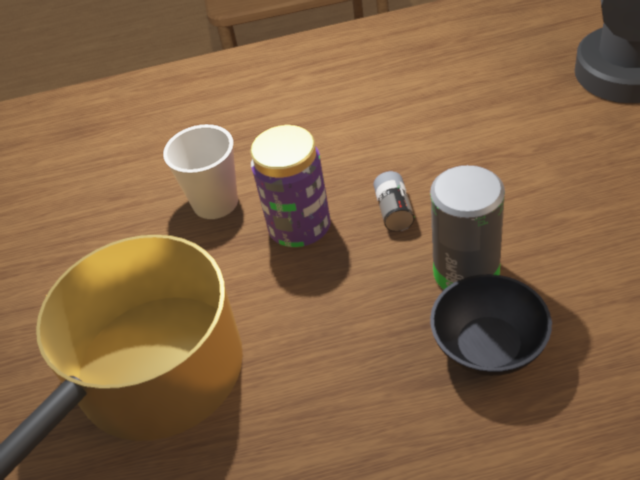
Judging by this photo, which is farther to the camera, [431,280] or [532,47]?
[532,47]

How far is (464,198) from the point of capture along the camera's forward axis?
700 mm

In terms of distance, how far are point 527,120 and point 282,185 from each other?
0.341 meters

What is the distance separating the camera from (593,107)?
943mm

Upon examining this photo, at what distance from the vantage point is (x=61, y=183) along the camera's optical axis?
0.975 metres

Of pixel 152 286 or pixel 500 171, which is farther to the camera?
pixel 500 171

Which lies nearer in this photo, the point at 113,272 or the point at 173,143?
the point at 113,272

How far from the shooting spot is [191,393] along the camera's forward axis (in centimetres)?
68.8

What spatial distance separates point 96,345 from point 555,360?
44.6 centimetres

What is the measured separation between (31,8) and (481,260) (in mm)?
2604

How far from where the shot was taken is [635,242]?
0.798m

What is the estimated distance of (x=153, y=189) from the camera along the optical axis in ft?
3.102

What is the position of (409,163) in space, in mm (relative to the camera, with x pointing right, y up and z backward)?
(104, 89, -919)

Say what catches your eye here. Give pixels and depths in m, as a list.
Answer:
- can [466, 224]: 0.697 m
- cup [211, 181]: 0.847 m

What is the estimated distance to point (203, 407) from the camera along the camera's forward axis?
0.712m

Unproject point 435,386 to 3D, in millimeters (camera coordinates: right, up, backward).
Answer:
(105, -133, -716)

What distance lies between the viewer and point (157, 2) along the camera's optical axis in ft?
9.151

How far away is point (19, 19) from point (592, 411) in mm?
2694
